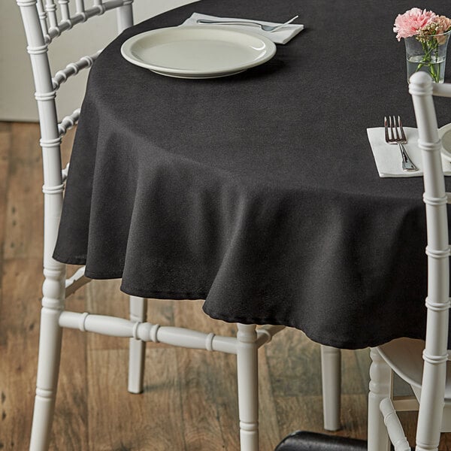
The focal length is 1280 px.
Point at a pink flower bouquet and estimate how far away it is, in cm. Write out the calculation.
Position in the image: (424, 40)
Edge pixels: (414, 7), (437, 82)
Size in pixels = √((437 - 414)² + (82 - 7)²) = 78 px
Actual size ≈ 11.2 cm
Distance from the camera = focal length · actual size / size in pixels = 1280 · 11.2 / 78 = 183.8 cm
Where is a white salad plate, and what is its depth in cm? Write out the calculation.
Position in the image: (198, 51)
Edge pixels: (121, 51), (274, 51)
Size in pixels = 274 - 121 = 153 px
Actual size ≈ 24.4 cm
Distance from the camera = focal length · actual size / size in pixels = 1280 · 24.4 / 153 = 204.1 cm
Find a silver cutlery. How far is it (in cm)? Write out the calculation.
Position in the image: (248, 22)
Edge pixels: (196, 21), (295, 19)
Size in pixels = √((295 - 196)² + (21 - 19)²) = 99 px
Actual size ≈ 16.6 cm
Distance from the camera = focal length · actual size / size in pixels = 1280 · 16.6 / 99 = 214.6 cm
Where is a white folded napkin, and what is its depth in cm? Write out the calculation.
Position in the image: (256, 29)
Edge pixels: (187, 19), (300, 31)
Size in pixels = √((300 - 187)² + (31 - 19)²) = 114 px
Actual size ≈ 18.8 cm
Distance from the camera = focal length · actual size / size in pixels = 1280 · 18.8 / 114 = 211.1 cm
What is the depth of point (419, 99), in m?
1.47
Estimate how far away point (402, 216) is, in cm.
162.2
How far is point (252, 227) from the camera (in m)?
1.68
